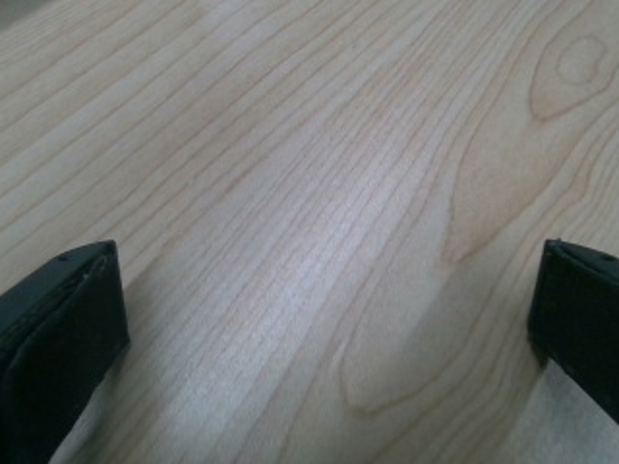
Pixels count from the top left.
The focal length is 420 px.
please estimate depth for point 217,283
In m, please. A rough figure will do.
It's roughly 0.10 m from the lens.
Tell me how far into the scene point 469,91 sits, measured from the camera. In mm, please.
Its depth is about 131 mm.
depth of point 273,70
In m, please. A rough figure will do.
Depth: 0.13 m.
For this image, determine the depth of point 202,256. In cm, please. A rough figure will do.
10 cm, roughly.
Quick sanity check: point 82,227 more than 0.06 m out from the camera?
Yes.
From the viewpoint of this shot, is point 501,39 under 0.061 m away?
No.
